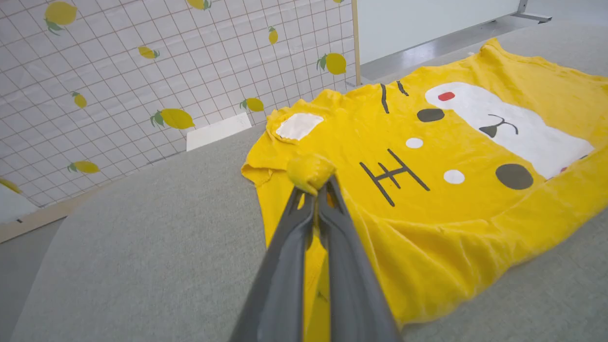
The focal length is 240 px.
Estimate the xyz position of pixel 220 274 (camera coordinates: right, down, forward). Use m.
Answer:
(-0.073, 0.090, 0.210)

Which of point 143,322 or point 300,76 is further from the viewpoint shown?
point 300,76

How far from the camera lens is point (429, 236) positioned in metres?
0.17

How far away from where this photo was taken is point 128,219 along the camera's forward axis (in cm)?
29.0

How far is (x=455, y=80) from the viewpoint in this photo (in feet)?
1.12

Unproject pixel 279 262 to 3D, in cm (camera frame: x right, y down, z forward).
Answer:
(-0.7, 2.4, 6.4)

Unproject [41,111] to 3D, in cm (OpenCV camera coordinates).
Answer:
(-74.5, -16.8, 63.8)

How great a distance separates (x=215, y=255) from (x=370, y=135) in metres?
0.21

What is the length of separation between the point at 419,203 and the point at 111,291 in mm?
301

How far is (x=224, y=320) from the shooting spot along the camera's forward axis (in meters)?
0.18

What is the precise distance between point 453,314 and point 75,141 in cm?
101.2

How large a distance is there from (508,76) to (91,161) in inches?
43.73

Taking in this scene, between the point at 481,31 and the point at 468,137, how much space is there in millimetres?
1489

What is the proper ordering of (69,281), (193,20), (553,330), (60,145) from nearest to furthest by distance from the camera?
(553,330)
(69,281)
(193,20)
(60,145)

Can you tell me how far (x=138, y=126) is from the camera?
0.77m

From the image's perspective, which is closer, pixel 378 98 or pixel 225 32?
pixel 378 98

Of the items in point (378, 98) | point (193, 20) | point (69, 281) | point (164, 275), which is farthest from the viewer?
point (193, 20)

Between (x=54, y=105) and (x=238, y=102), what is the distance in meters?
0.52

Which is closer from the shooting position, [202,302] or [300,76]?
[202,302]

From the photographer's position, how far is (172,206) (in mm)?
284

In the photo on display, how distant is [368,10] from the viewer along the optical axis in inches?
37.39

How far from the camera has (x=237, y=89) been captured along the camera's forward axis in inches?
31.62

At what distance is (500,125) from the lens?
0.26 m
